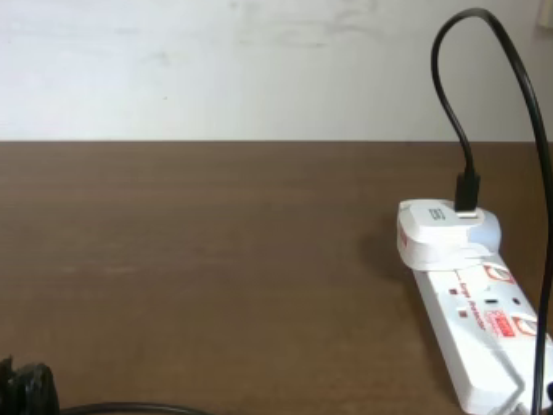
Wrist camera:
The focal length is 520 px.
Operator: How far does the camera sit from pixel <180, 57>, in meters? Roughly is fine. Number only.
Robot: 0.58
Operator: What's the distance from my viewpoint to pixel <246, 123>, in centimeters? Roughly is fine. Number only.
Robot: 62
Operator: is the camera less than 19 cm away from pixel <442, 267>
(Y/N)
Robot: N
